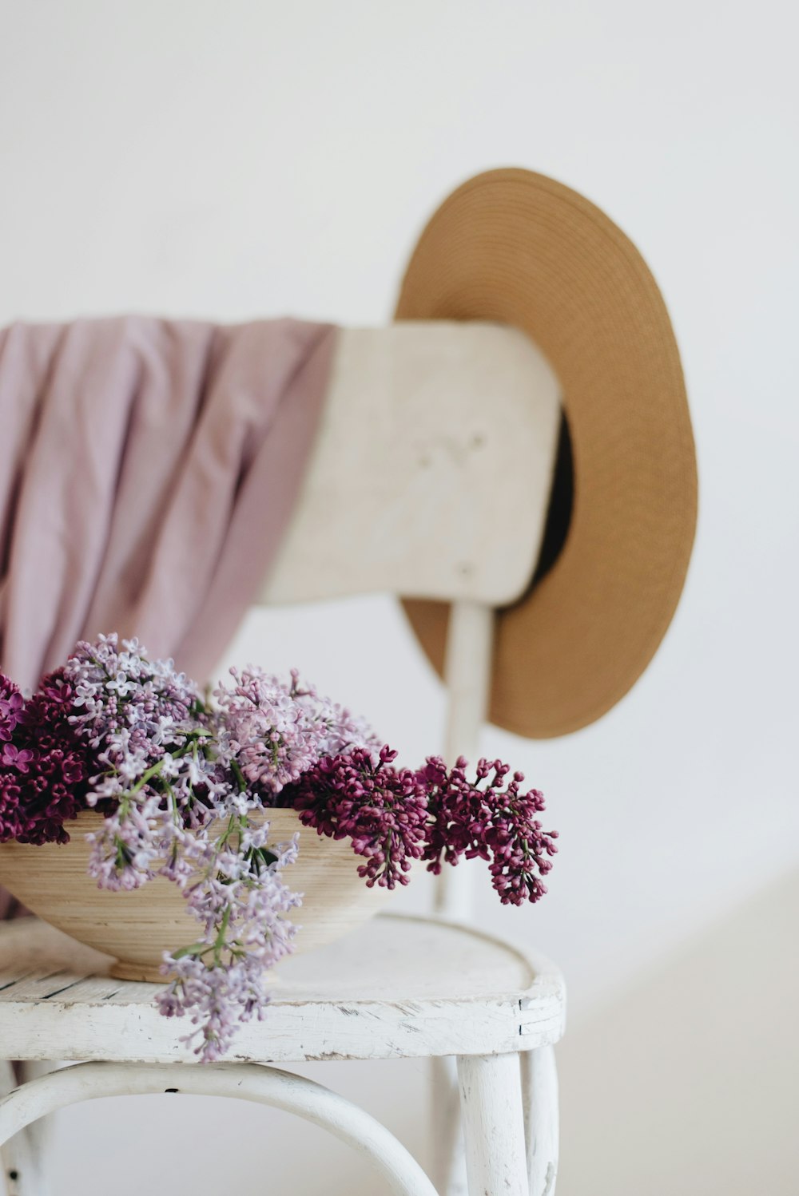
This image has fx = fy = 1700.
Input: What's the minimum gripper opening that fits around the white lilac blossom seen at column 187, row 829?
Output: 0.116 m
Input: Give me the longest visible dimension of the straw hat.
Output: 0.376 m
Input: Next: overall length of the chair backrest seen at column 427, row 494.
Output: 0.431 m
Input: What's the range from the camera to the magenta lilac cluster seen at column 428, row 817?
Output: 0.823 m
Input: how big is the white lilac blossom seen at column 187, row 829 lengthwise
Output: 0.189 m
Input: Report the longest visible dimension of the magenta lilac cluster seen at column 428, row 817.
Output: 0.134 m
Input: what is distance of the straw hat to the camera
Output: 1.173 m
